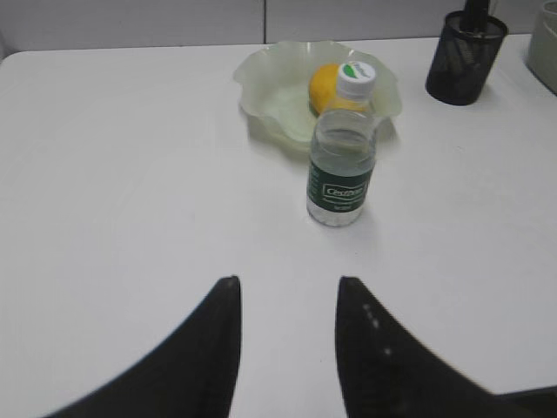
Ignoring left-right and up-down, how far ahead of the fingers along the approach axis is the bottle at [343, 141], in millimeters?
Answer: Close to 262 millimeters.
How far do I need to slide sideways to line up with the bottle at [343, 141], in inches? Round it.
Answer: Roughly 2 inches right.
